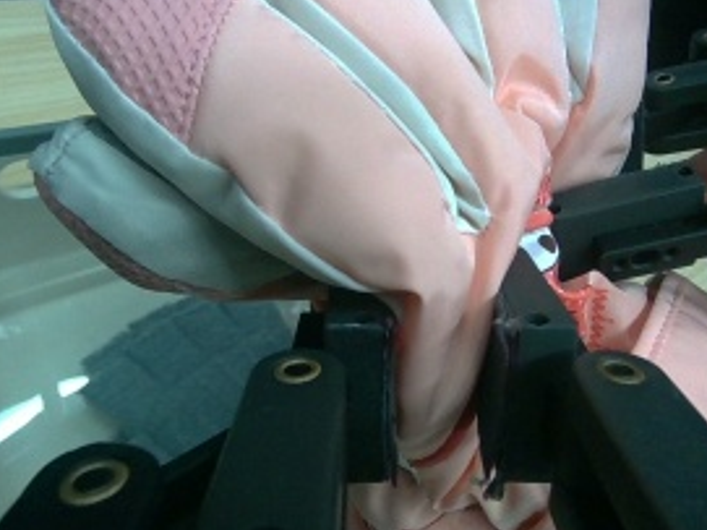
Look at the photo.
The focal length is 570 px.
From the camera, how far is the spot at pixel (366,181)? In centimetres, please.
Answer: It's 7.6 centimetres away.
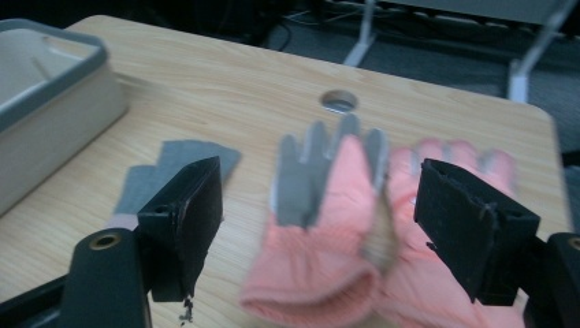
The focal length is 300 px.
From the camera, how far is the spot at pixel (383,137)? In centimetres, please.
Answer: It's 28.6 centimetres away.
